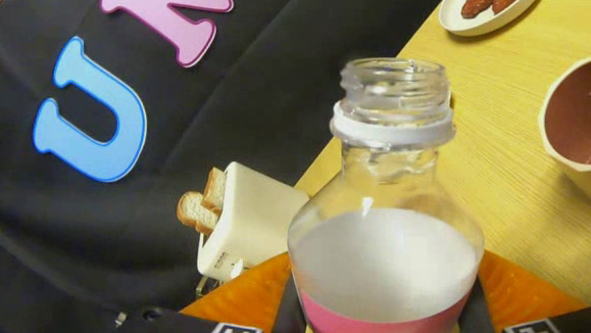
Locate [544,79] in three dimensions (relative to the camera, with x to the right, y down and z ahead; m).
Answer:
(0.265, -0.102, 0.275)

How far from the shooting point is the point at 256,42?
2.162ft

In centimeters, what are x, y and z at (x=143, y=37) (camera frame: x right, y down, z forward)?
(-35.5, -29.4, 63.3)

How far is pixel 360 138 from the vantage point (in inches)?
3.23

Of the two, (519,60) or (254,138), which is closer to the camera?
(519,60)

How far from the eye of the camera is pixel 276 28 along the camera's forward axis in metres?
0.650

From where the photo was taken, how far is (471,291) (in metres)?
0.099

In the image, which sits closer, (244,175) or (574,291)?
(574,291)

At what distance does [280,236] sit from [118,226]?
2.044 feet

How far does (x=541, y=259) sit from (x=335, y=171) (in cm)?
39.7

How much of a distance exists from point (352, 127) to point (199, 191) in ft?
2.475

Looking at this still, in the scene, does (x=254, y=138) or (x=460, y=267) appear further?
(x=254, y=138)

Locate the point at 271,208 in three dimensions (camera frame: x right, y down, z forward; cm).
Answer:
(-3.3, 6.2, 42.4)

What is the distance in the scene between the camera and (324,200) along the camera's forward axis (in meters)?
0.101

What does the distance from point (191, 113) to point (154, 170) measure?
0.608ft

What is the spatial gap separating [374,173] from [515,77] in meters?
0.348

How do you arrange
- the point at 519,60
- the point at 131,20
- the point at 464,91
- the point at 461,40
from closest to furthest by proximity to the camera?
the point at 519,60 → the point at 464,91 → the point at 461,40 → the point at 131,20

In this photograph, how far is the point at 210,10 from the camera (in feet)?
2.038

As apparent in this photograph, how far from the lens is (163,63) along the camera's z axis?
66.2 centimetres

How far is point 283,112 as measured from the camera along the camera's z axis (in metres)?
0.731

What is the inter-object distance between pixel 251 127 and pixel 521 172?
0.576m

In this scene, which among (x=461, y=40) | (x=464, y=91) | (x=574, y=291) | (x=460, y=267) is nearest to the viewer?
(x=460, y=267)

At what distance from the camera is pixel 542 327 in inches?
2.41
